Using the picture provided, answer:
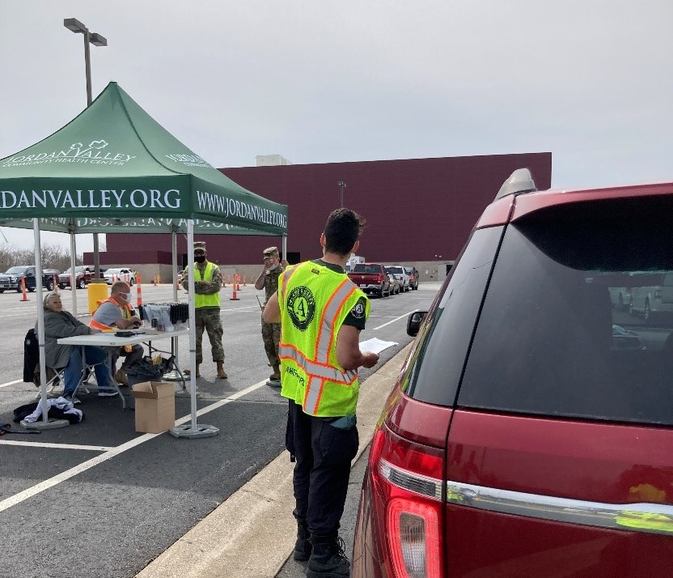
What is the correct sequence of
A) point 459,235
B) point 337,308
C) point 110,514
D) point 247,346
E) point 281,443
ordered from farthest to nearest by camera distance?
point 459,235
point 247,346
point 281,443
point 110,514
point 337,308

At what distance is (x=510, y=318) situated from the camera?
1.35 metres

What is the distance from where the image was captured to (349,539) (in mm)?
3545

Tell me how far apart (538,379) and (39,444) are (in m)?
5.31

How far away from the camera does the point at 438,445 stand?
50.6 inches

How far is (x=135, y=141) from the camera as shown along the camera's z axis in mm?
6473

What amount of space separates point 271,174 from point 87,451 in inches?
2081

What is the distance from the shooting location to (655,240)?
1.35 meters

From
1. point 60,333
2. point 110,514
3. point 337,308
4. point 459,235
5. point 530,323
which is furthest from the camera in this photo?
point 459,235

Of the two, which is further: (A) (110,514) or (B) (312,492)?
(A) (110,514)

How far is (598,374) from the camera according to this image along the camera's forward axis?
49.1 inches

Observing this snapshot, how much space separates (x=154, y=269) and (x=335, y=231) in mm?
56687

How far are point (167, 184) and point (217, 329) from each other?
325cm

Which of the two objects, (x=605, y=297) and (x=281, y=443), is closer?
(x=605, y=297)

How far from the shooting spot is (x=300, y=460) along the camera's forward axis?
310 cm

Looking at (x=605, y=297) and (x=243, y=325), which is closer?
(x=605, y=297)

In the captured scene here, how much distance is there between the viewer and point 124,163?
5914 mm

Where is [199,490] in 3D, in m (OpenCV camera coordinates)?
(-1.02, 1.50, 4.22)

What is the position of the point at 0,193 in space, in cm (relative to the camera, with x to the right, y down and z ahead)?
(-328, -94, 553)

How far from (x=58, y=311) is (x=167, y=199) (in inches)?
95.8

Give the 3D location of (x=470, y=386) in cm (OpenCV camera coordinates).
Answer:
(31, 22, 131)

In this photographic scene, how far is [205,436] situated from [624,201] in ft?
16.0

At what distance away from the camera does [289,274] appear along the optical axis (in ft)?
9.91
